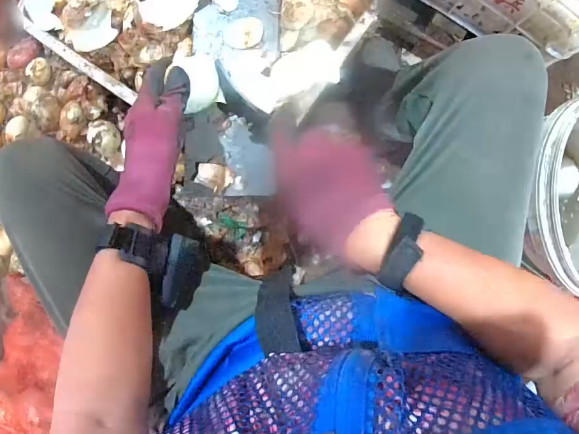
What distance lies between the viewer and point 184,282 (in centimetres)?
37.1

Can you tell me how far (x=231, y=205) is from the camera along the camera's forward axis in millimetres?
759

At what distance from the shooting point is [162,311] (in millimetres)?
353

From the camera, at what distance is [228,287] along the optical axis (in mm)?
395

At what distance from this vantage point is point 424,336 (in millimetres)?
280

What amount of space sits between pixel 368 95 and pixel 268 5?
13.09 inches

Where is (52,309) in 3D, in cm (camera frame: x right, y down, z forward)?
(-23.3, 8.8, 32.3)

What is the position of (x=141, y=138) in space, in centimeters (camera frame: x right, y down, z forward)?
(-13.8, -7.2, 34.0)

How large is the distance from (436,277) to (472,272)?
0.029 m

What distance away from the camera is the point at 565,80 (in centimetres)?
74.3

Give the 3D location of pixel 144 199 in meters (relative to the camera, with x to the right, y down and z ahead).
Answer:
(-0.130, -0.015, 0.332)

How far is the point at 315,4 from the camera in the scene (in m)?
0.443

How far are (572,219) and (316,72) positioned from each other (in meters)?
0.597

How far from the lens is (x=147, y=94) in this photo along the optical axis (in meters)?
0.372

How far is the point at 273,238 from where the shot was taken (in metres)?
0.757

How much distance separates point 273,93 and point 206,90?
0.080 metres

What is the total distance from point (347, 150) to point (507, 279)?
49.3 centimetres

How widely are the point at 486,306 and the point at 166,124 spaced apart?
31.6 cm
